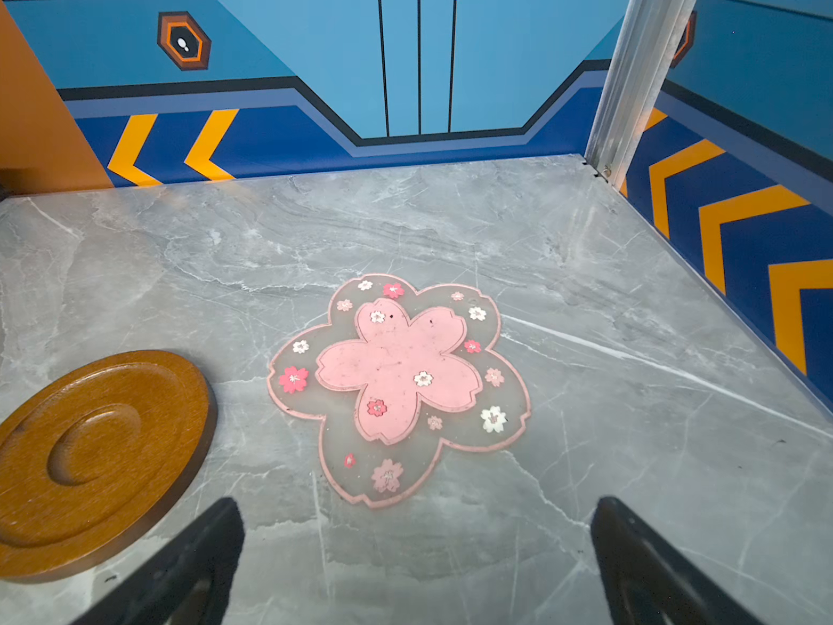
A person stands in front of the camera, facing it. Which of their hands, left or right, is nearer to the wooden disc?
Right.

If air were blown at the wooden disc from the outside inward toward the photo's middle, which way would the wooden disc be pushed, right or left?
Right.

